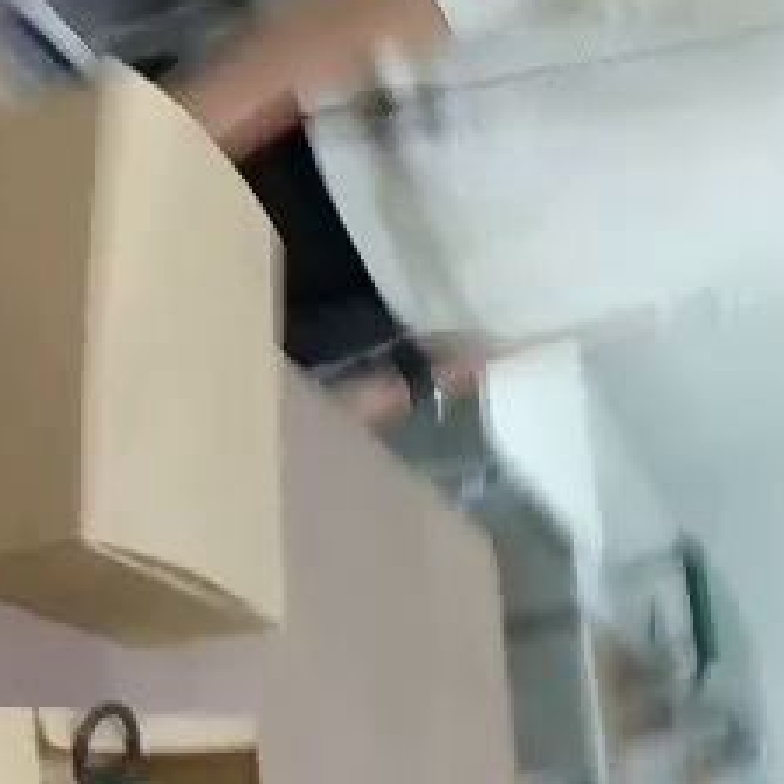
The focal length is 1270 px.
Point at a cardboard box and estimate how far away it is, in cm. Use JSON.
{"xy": [110, 383], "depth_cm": 52.6}
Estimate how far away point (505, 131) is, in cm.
93.2
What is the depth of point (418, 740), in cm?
104.6
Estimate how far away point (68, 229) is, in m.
0.546
